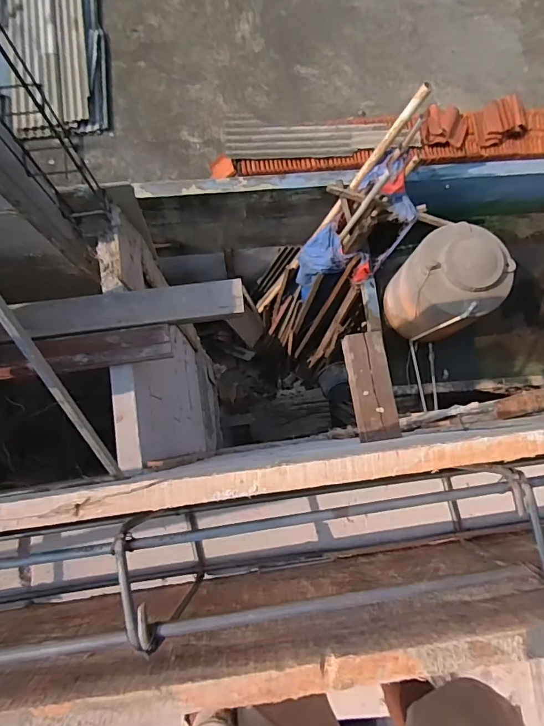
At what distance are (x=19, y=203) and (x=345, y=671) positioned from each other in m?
1.434

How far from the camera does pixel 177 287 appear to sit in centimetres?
144.4

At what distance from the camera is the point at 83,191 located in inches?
57.14

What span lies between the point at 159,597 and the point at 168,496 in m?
0.175

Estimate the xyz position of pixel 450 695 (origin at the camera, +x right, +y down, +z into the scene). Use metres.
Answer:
(0.292, 0.543, 0.714)

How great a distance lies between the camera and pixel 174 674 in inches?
9.78

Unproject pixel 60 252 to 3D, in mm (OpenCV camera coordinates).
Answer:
(-765, -398, 1581)

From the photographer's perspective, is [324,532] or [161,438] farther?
[161,438]

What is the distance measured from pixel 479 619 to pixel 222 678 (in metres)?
0.155

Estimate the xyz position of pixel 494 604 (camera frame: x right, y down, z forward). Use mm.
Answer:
(142, 154, 279)

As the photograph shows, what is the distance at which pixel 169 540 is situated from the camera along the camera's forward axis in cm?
26.5

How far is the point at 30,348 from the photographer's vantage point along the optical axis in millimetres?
900

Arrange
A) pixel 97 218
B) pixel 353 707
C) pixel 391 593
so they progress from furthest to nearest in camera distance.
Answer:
pixel 97 218
pixel 353 707
pixel 391 593

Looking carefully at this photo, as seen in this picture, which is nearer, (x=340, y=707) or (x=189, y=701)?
(x=189, y=701)

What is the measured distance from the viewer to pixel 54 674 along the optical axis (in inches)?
10.16

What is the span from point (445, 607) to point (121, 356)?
4.349 ft

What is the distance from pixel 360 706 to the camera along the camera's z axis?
1219mm

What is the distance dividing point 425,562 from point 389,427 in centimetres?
104.0

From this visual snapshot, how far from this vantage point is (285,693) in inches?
9.42

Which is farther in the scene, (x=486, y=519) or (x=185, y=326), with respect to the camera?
(x=185, y=326)

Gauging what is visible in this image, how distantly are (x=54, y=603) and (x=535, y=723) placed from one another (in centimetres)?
179.5

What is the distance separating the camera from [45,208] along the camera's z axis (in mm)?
1363

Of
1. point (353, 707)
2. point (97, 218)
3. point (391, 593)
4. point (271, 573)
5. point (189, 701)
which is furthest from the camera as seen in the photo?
point (97, 218)
